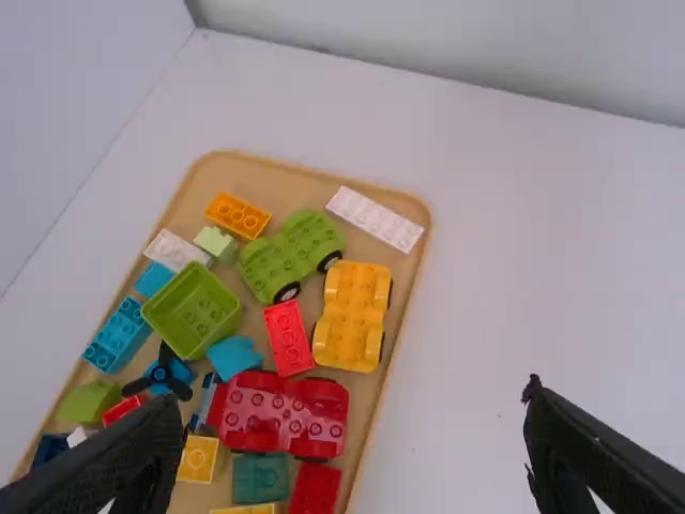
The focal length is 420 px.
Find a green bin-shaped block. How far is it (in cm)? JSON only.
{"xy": [194, 312], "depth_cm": 36.6}
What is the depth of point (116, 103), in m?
0.48
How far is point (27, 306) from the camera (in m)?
0.41
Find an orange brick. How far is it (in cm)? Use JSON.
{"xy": [238, 216], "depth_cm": 40.9}
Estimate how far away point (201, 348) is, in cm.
33.3
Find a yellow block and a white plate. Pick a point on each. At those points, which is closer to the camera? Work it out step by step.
Yellow block: pixel (198, 460), depth: about 31.8 cm
White plate: pixel (375, 221), depth: about 40.7 cm
Comparison: 31.8 < 40.7
Closer to the camera: yellow block
